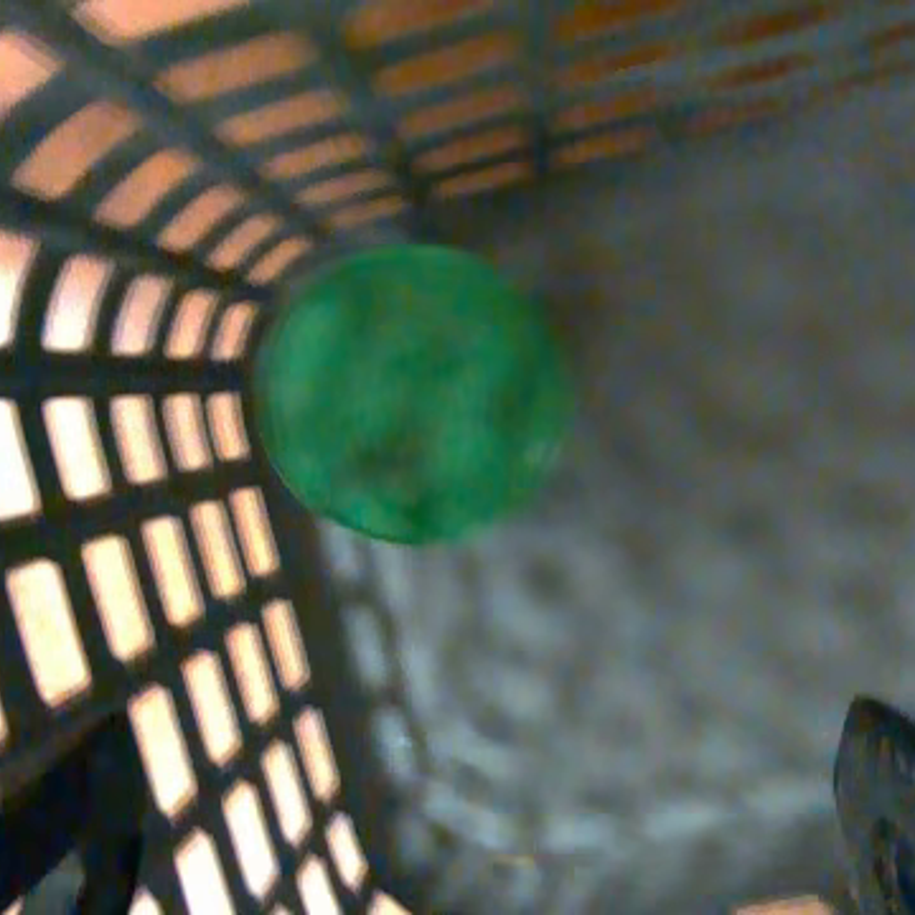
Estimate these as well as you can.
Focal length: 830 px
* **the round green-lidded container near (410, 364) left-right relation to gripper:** left
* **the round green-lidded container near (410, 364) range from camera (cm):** 17
